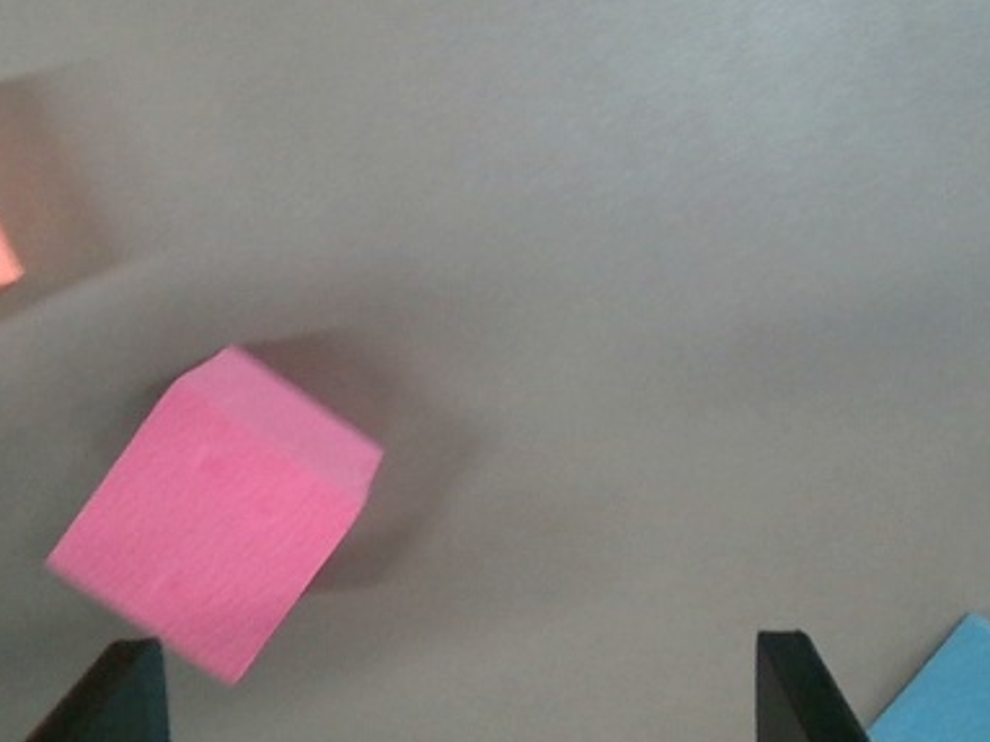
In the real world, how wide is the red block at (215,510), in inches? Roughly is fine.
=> It's about 2 in across.
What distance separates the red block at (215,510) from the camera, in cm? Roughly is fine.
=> 26 cm from the camera.
